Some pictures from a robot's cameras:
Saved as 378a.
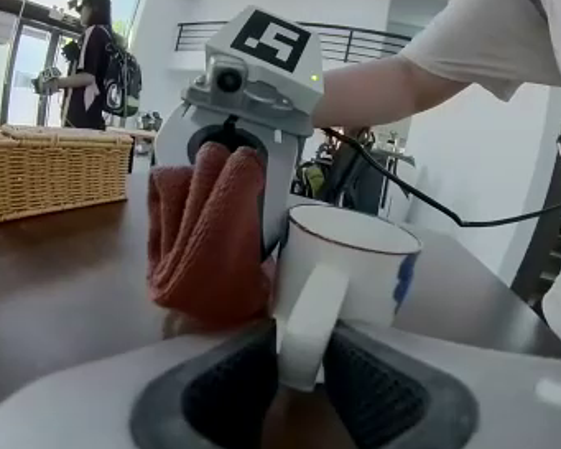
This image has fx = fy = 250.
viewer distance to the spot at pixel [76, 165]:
0.287 meters
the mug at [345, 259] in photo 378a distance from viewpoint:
0.117 meters
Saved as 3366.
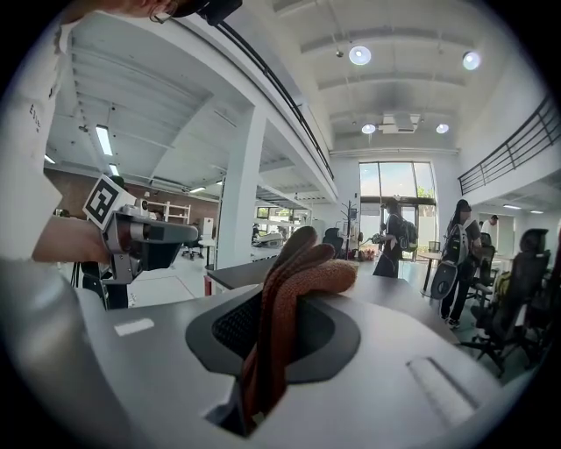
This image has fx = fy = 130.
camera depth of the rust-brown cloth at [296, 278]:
0.082 meters
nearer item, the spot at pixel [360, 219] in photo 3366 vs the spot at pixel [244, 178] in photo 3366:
the spot at pixel [244, 178] in photo 3366
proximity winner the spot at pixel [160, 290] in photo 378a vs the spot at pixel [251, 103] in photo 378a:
the spot at pixel [160, 290] in photo 378a
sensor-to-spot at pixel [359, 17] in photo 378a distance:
3.880 meters
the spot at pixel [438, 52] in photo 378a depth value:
0.233 meters
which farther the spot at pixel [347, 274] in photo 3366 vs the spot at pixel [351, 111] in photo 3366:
the spot at pixel [351, 111] in photo 3366
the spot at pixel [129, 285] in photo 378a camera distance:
0.200 meters
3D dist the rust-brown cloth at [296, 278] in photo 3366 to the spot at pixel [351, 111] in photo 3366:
6.417 meters
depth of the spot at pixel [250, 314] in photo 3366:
0.081 meters
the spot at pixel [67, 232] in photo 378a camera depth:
0.243 meters
